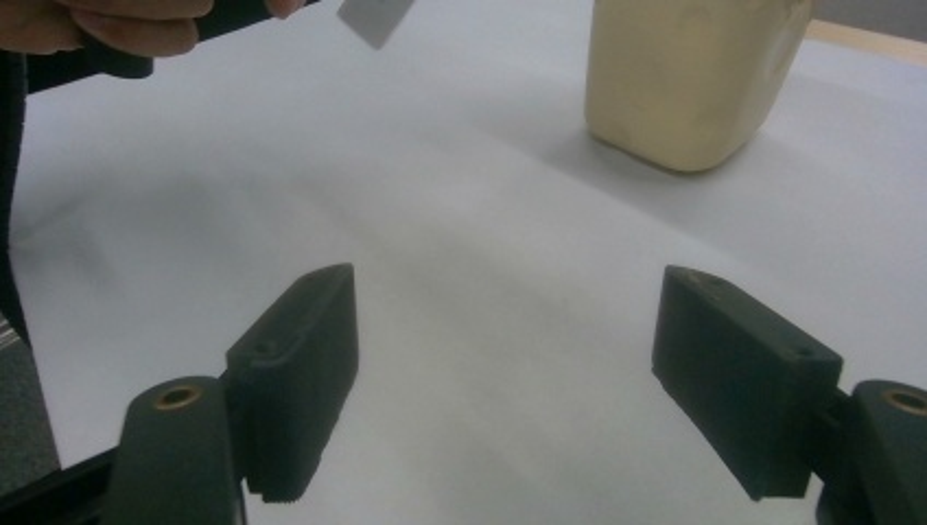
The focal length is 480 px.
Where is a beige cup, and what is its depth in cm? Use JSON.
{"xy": [689, 57], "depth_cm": 21.0}
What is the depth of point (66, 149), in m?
0.319
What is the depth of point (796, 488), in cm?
7.2
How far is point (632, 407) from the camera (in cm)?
17.1
